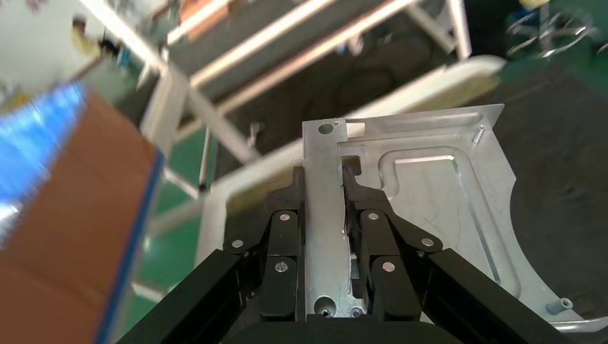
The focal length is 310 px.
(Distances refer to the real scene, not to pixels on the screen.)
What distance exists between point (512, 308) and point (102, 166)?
0.241 metres

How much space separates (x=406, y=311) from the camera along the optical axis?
3.08 inches

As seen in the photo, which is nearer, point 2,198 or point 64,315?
point 64,315

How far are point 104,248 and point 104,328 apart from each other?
48 millimetres

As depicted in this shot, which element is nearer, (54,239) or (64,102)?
(54,239)

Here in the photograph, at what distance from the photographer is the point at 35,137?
0.293 metres

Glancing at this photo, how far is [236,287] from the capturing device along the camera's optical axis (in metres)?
0.102

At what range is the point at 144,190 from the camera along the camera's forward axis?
0.251m

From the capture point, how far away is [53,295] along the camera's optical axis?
15.9 cm

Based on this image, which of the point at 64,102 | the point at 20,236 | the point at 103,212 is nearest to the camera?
the point at 20,236

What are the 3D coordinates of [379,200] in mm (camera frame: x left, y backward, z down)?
(-31, -131, 10)

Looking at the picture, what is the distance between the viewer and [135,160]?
0.252 metres

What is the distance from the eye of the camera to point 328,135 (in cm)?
18.2

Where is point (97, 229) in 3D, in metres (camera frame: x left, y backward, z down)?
(0.132, -0.197, 0.034)

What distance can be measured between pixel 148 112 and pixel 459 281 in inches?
15.80

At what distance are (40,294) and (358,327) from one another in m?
0.167

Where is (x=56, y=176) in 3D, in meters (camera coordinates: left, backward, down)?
(0.145, -0.180, 0.001)

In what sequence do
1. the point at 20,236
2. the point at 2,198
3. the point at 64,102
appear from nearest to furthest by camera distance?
the point at 20,236, the point at 64,102, the point at 2,198

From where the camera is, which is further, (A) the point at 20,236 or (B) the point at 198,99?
(B) the point at 198,99

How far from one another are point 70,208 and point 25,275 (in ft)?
0.147

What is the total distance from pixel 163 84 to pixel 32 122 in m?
0.179

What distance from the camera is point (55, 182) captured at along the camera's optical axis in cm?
17.9

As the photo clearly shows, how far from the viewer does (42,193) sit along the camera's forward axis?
0.556 ft
